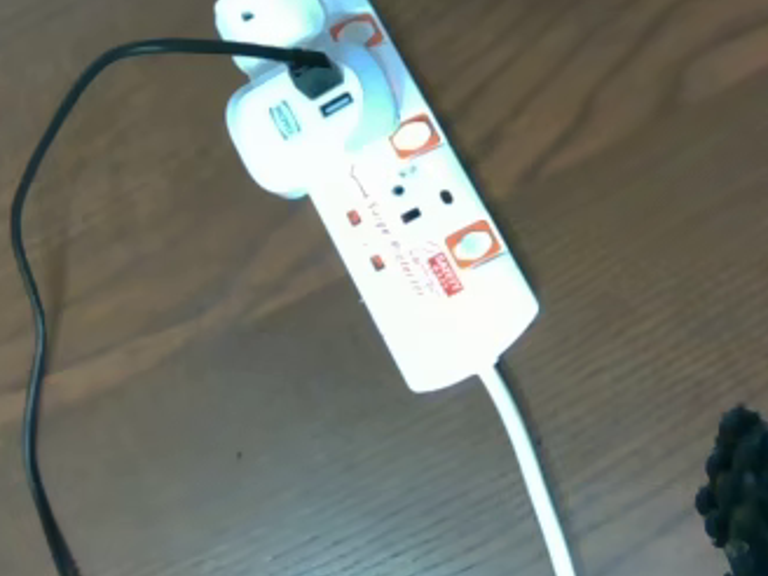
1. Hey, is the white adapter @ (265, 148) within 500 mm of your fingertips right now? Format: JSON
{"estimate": true}
